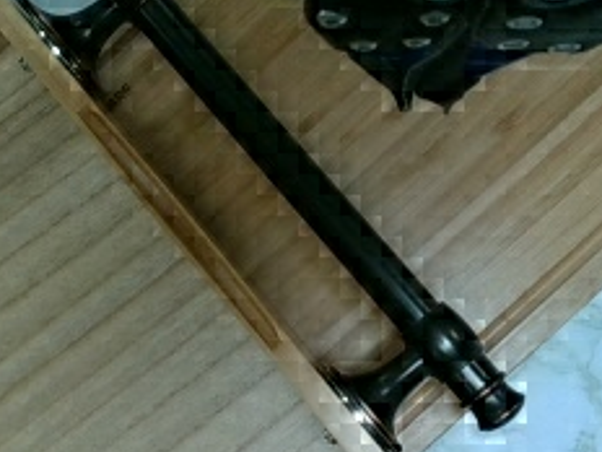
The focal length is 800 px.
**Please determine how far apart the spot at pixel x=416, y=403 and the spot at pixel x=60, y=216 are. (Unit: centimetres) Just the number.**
21.6

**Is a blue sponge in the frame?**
no

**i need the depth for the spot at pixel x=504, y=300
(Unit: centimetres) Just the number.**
42.2

